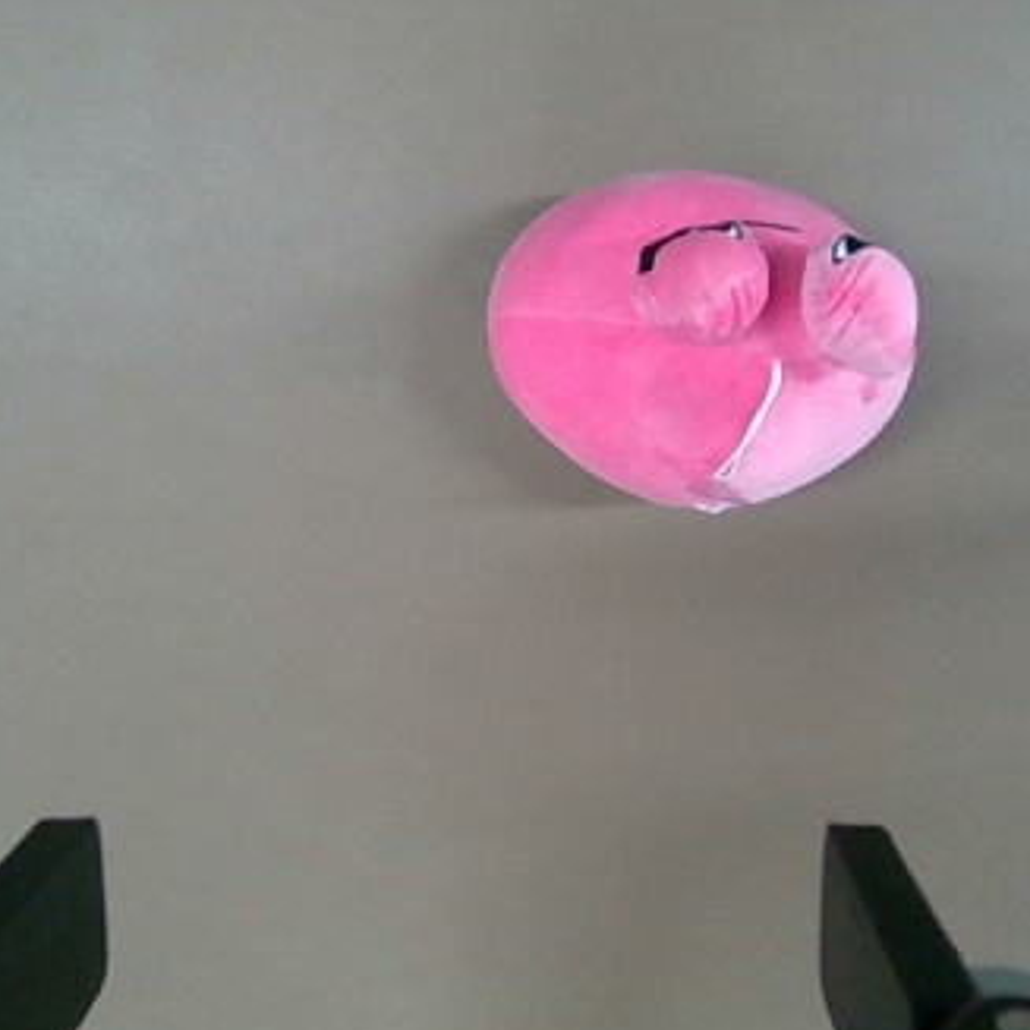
For a two-finger grasp, how wide is the pink toy at (700, 329) in cm? No need to be exact. Tell me briefly. -> The pink toy at (700, 329) measures 18 centimetres across.
At what distance from the camera does the pink toy at (700, 329) appear in cm? No need to be exact. Tell me briefly. -> In camera coordinates, the pink toy at (700, 329) has a depth of 44 centimetres.
